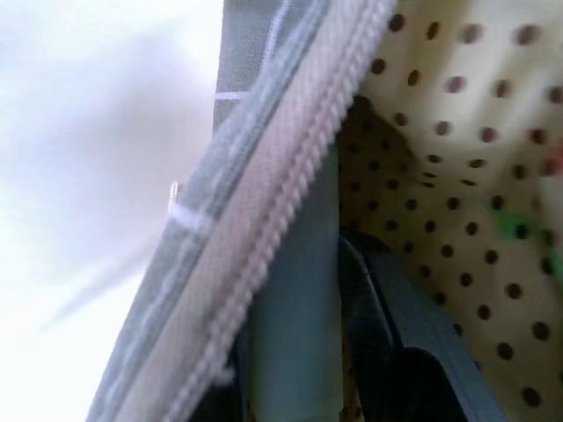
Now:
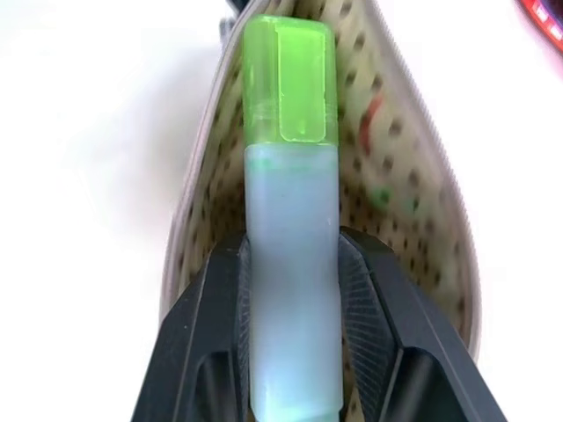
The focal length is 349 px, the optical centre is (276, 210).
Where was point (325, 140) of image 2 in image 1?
moved
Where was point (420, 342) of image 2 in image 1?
on the gripper
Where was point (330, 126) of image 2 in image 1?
moved
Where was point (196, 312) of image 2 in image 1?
on the gripper
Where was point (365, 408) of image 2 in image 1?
on the gripper
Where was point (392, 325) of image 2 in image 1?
on the gripper
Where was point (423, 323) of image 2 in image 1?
on the gripper
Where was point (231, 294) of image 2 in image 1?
on the gripper
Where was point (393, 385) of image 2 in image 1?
on the gripper
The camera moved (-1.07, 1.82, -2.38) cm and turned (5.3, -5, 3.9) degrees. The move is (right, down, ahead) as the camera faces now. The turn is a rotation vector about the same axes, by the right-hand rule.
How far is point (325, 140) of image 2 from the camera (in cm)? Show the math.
In image 1: it moved, so can't triangulate
Estimated depth ≈ 9.2 cm
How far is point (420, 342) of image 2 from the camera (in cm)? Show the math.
In image 1: it moves with the camera, so can't triangulate
Estimated depth ≈ 5.8 cm
